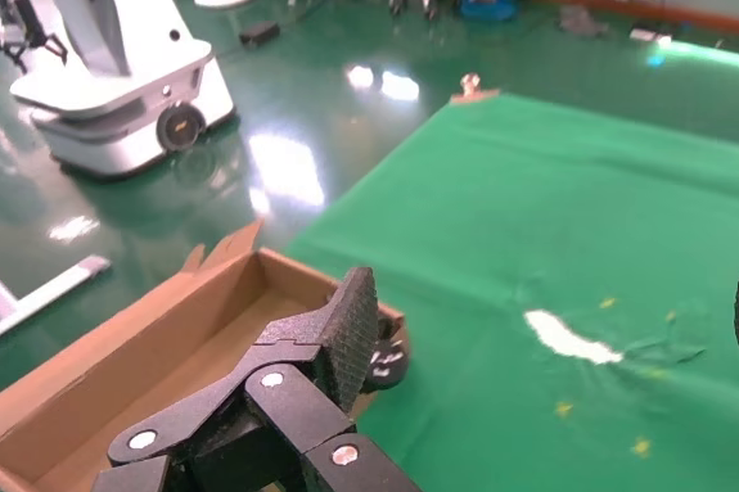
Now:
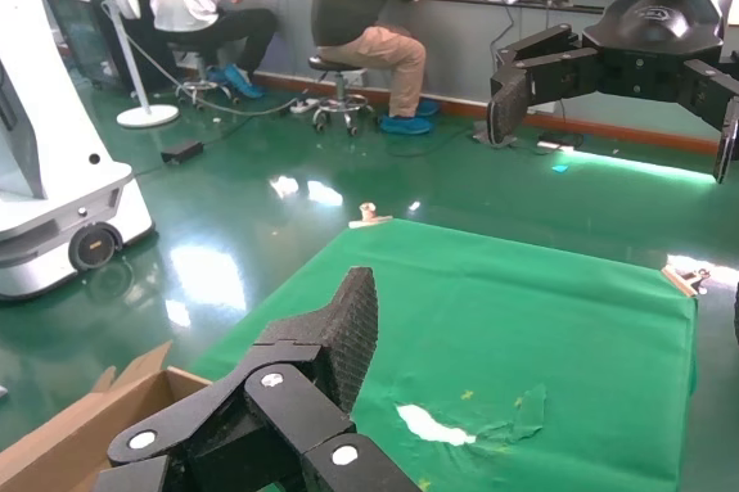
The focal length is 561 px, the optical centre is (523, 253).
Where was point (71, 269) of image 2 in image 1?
[159, 149]
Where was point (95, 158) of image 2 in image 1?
[175, 34]
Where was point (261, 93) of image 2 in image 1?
out of view
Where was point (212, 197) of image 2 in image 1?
[290, 82]
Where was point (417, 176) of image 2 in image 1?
[499, 66]
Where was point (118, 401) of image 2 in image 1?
[208, 284]
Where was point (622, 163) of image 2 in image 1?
[727, 58]
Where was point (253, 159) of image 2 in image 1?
[329, 44]
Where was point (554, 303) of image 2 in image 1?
[703, 200]
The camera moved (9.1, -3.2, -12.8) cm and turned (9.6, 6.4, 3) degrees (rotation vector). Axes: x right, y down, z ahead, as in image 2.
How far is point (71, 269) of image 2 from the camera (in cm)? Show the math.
Match in image 1: (159, 149)
Lens distortion: small
Without the rotation = (159, 149) rotated by (-9.6, -6.4, -3) degrees = (66, 262)
Disparity in y = 262 − 269 = -7 px, too small to triangulate
Depth ≈ 205.8 cm
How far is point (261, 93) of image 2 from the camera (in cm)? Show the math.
Match in image 1: out of view, so can't triangulate
Depth ≈ 401.0 cm
